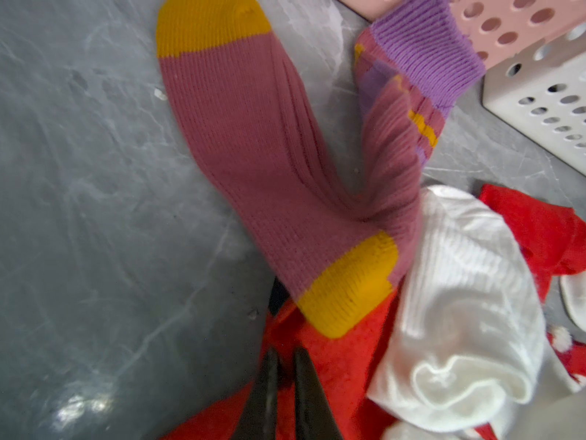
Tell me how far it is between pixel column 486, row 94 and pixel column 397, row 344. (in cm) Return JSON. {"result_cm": 19.1}
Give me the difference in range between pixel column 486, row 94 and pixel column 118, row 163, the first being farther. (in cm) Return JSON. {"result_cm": 8.8}
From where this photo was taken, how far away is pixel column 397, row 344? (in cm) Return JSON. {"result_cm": 12.0}
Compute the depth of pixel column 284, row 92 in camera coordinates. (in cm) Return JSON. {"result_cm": 11.8}
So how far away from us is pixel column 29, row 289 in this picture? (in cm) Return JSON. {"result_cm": 8.8}
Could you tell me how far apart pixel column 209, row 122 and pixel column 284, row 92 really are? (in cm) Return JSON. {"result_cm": 3.8}
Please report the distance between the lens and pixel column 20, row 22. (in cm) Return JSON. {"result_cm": 9.6}
